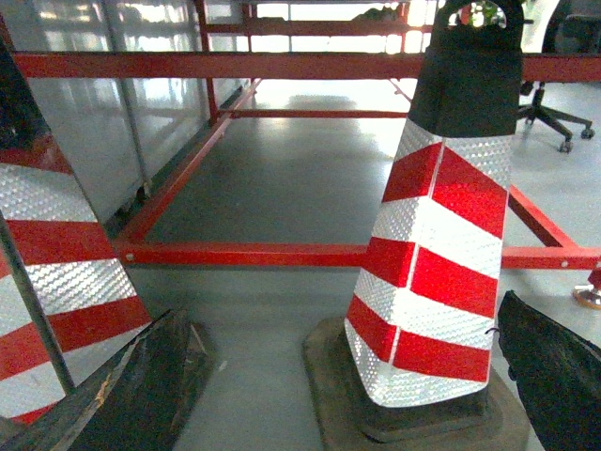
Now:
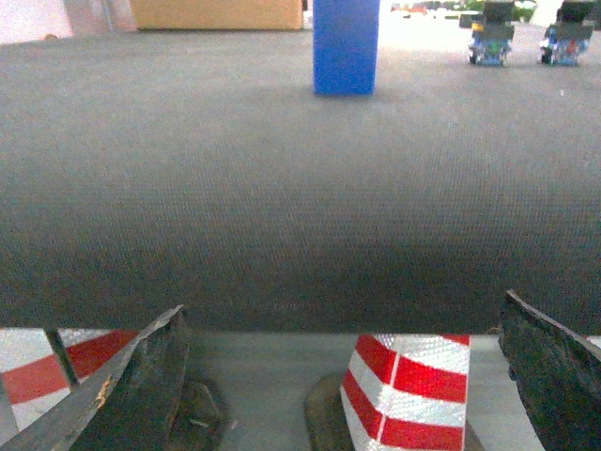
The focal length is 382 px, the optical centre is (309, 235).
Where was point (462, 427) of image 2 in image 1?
[489, 349]
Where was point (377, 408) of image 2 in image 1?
[390, 321]
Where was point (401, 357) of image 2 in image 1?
[420, 249]
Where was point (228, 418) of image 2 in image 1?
[216, 358]
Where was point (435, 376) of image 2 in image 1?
[460, 277]
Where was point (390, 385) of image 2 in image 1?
[406, 288]
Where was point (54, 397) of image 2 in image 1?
[2, 303]
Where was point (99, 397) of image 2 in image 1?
on the gripper
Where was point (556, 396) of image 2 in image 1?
on the gripper
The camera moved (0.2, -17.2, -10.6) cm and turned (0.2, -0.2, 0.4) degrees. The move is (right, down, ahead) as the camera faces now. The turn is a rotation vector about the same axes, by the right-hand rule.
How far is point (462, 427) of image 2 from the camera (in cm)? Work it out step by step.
In image 1: (489, 349)
Lens distortion: small
Corrected for the turn = (489, 349) rotated by (-0.2, 0.2, -0.4) degrees = (492, 349)
Disparity in y = 349 − 427 = -78 px
Pixels from centre = 349 − 235 = 114 px
Depth = (focal length × move down − pixels from centre × move ahead) ÷ disparity = (382 × (-17.2) − 114 × (-10.6)) ÷ (-78) = (-6570.4 − (-1208.4)) ÷ (-78) = -5362 ÷ (-78) = 68.7 cm
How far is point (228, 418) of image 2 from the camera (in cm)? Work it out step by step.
In image 1: (216, 358)
Lens distortion: small
Corrected for the turn = (216, 358) rotated by (-0.2, 0.2, -0.4) degrees = (218, 360)
Disparity in y = 360 − 418 = -58 px
Pixels from centre = 360 − 235 = 125 px
Depth = (focal length × move down − pixels from centre × move ahead) ÷ disparity = (382 × (-17.2) − 125 × (-10.6)) ÷ (-58) = (-6570.4 − (-1325)) ÷ (-58) = -5245.4 ÷ (-58) = 90.4 cm
